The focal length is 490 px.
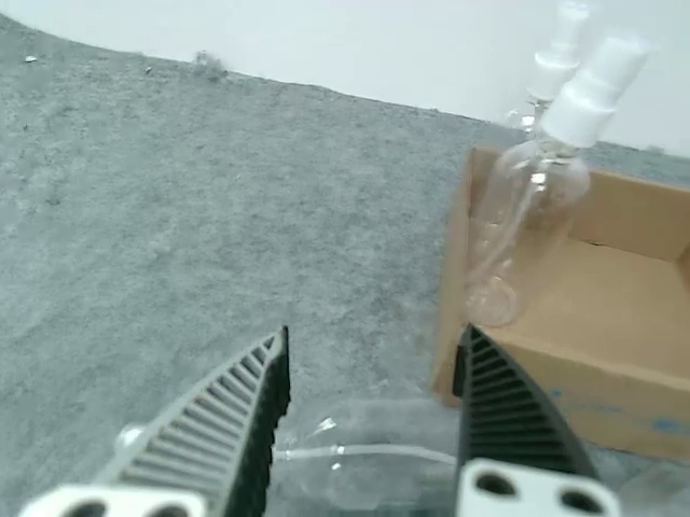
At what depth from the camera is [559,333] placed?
0.270 metres

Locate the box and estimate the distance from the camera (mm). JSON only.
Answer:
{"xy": [604, 322], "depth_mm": 280}

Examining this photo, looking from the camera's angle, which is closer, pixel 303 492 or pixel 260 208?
pixel 303 492

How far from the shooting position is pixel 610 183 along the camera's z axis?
29.7 centimetres

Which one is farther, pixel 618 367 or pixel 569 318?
pixel 569 318

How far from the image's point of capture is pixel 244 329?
0.249 meters

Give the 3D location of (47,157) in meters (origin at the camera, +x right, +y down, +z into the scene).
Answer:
(-0.207, -0.073, 0.341)

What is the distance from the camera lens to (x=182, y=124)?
1.284 feet

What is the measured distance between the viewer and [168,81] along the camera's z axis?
0.441m

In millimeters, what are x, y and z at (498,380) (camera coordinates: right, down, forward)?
(33, 25, 103)

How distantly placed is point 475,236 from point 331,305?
0.285ft

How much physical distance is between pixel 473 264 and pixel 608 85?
0.363ft

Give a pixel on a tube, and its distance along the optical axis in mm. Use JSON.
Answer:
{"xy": [372, 451], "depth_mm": 209}

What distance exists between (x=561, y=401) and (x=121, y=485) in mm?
189

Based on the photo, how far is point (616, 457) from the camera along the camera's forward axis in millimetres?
220

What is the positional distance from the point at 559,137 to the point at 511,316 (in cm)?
11.0

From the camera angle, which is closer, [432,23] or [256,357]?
[256,357]

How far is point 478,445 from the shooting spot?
0.085 m

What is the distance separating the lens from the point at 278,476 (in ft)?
0.651
